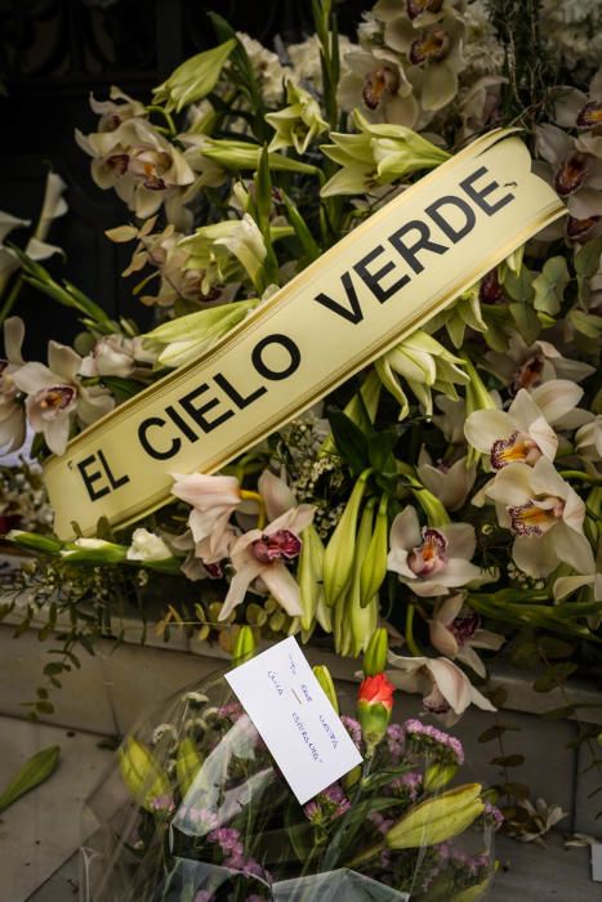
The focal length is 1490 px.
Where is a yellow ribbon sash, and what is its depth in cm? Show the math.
Pixel: (307, 336)
Opposite edges: (56, 518), (531, 174)
Span in the image = √((531 − 56)² + (518 − 174)²) = 586 px
Actual span ≈ 49.6 cm
Depth = focal length × actual span ÷ span in the image = 1490 × 49.6 ÷ 586 = 126.1 cm
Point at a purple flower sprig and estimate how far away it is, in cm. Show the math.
Pixel: (432, 742)
Opposite edges: (404, 727), (463, 758)
Span in the image = √((463 − 404)² + (758 − 727)²) = 67 px
Actual span ≈ 4.9 cm
Depth = focal length × actual span ÷ span in the image = 1490 × 4.9 ÷ 67 = 109.0 cm
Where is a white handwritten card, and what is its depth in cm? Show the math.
Pixel: (294, 718)
Opposite edges: (259, 655), (330, 782)
Span in the image = √((330 − 259)² + (782 − 655)²) = 145 px
Actual span ≈ 10.0 cm
Depth = focal length × actual span ÷ span in the image = 1490 × 10.0 ÷ 145 = 102.8 cm
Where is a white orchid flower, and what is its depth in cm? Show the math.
Pixel: (542, 518)
Opposite edges: (511, 464), (578, 572)
Span in the image = √((578 − 511)² + (572 − 464)²) = 127 px
Actual span ≈ 9.7 cm
Depth = focal length × actual span ÷ span in the image = 1490 × 9.7 ÷ 127 = 113.8 cm
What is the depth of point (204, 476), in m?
1.256
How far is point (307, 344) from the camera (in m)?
1.249
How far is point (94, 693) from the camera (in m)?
1.587
